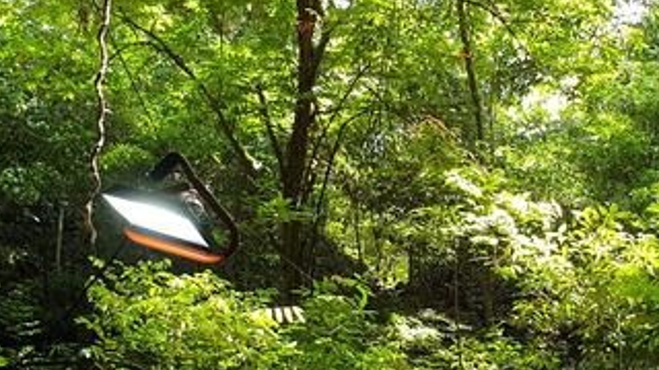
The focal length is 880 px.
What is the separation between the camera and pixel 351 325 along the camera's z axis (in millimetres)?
9306

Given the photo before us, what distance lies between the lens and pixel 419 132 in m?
12.2

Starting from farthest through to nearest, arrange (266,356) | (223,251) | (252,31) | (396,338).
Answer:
(252,31), (396,338), (266,356), (223,251)

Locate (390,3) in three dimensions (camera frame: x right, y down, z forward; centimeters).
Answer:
(85, -254, 1219)

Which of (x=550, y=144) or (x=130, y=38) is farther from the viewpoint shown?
(x=550, y=144)

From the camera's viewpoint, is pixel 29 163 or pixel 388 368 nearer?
pixel 388 368

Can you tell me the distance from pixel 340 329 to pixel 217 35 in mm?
5925

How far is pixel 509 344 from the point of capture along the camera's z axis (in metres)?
10.7

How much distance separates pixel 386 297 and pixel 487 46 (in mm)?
4698

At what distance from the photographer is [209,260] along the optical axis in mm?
3894

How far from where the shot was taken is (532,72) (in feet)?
50.6

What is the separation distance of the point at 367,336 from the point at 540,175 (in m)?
5.42

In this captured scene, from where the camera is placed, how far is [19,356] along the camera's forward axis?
38.8 feet

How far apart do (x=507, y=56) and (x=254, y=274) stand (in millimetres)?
5995

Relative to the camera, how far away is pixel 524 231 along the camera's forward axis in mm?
10545

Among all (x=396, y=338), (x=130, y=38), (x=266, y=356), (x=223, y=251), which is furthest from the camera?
(x=130, y=38)

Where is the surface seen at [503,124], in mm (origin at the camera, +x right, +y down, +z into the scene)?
(3257, -1139, 16168)

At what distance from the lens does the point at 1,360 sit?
413 inches

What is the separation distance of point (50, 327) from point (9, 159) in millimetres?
2898

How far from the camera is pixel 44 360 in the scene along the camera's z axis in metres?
13.4

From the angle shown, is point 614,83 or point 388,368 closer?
point 388,368

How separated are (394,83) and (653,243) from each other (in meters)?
4.63

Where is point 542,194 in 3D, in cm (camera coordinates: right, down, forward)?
(343, 15, 1385)
